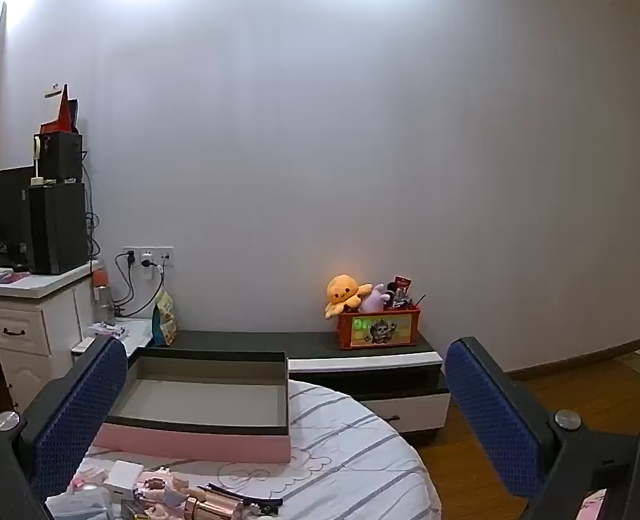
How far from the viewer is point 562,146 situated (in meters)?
1.656

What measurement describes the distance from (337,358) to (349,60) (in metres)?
1.245

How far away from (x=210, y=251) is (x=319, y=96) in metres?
0.810

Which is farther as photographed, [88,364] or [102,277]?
[102,277]

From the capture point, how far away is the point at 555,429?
2.84 inches

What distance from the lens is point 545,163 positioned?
1662mm

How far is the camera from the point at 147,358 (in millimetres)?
620

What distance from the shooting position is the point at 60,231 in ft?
4.106

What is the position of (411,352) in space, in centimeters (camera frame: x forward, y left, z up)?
(144.6, -36.4, -36.7)

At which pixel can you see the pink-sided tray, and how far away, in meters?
(197, 446), 0.420 meters

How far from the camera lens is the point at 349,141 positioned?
156.1 centimetres

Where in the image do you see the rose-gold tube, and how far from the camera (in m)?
(214,513), 0.305 m

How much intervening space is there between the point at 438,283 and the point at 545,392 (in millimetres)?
907

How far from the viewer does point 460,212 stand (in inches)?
65.32

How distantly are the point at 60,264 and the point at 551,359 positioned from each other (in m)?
2.510

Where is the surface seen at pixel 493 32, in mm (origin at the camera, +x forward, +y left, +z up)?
(1531, -912, 1117)

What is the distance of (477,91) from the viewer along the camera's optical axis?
1574 millimetres

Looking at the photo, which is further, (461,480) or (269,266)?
(269,266)

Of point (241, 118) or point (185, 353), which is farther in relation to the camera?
point (241, 118)
